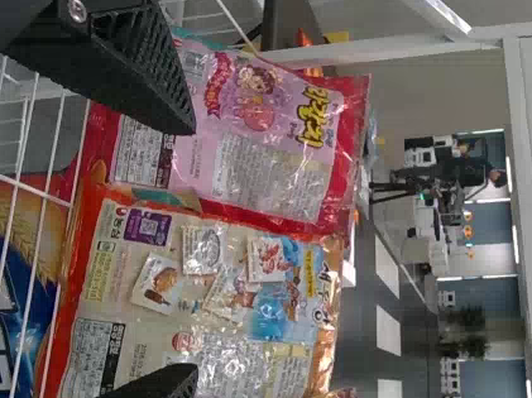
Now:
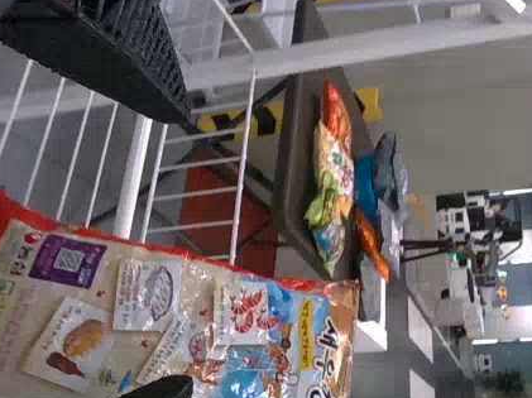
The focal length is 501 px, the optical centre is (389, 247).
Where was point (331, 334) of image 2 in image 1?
[326, 272]
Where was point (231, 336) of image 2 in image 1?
[260, 276]
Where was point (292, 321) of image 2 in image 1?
[300, 265]
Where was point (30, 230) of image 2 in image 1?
[118, 206]
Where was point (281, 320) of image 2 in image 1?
[292, 264]
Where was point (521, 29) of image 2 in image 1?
[468, 46]
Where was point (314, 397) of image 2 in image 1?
[317, 315]
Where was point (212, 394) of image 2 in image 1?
[251, 315]
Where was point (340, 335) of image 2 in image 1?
[332, 273]
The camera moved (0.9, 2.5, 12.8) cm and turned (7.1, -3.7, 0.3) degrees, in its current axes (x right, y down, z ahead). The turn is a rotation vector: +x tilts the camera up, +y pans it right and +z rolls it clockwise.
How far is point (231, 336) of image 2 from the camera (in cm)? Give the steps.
In image 1: (260, 276)
Lens distortion: small
With the camera's turn undone = (260, 276) rotated by (-7.1, 3.7, -0.3) degrees = (293, 339)
Disparity in x = 293 - 231 = 62 px
Pixels from centre = 293 - 389 = -96 px
Depth = (focal length * move right - pixels from centre * move ahead) / disparity = (501 * 0.9 - (-96) * 12.8) / 62 = (450.9 - (-1228.8)) / 62 = 1679.7 / 62 = 27.1 cm
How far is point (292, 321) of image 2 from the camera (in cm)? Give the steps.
In image 1: (300, 265)
Lens distortion: small
With the camera's turn undone = (300, 265) rotated by (-7.1, 3.7, -0.3) degrees = (332, 328)
Disparity in x = 332 - 292 = 40 px
Pixels from centre = 332 - 389 = -57 px
Depth = (focal length * move right - pixels from centre * move ahead) / disparity = (501 * 0.9 - (-57) * 12.8) / 40 = (450.9 - (-729.6)) / 40 = 1180.5 / 40 = 29.5 cm
